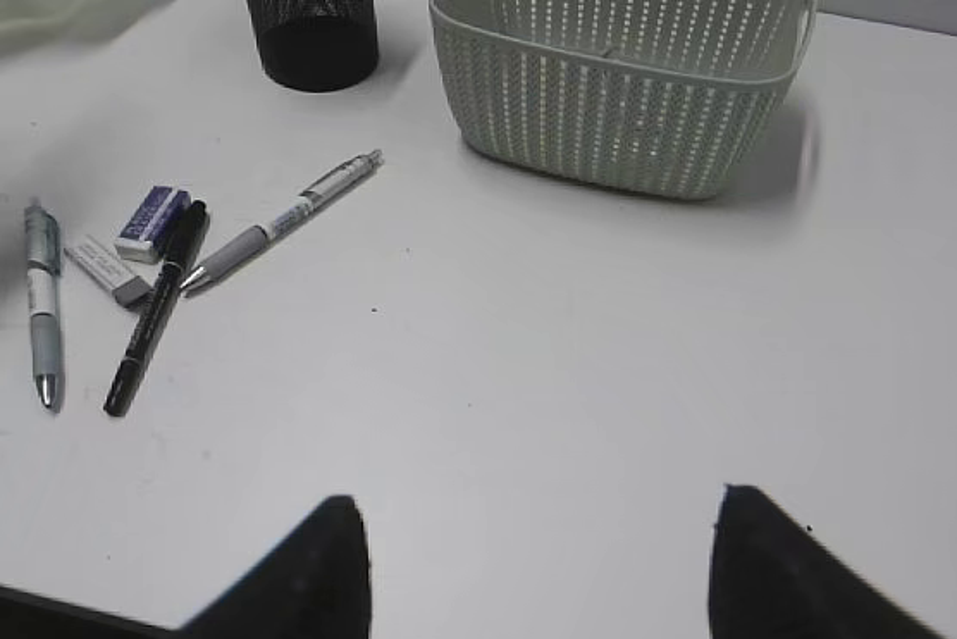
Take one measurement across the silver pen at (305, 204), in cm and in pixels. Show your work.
True span ~ 14.0 cm
Edges: (185, 289), (381, 152)
Apparent span = sqrt((381 - 185)**2 + (289 - 152)**2) = 239 px
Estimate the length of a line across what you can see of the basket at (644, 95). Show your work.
True span ~ 18.1 cm
Edges: (450, 99), (780, 99)
Apparent span = 780 - 450 = 330 px
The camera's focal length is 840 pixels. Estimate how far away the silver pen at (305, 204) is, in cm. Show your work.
Depth = focal length * true span / apparent span = 840 * 14.0 / 239 = 49.2 cm
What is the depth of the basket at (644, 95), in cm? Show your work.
Depth = focal length * true span / apparent span = 840 * 18.1 / 330 = 46.1 cm
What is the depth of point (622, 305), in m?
0.444
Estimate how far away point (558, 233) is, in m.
0.475
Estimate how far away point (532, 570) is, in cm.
35.1
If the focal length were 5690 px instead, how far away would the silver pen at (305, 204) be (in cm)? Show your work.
Depth = focal length * true span / apparent span = 5690 * 14.0 / 239 = 333.3 cm
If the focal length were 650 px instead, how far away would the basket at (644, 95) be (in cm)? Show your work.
Depth = focal length * true span / apparent span = 650 * 18.1 / 330 = 35.7 cm
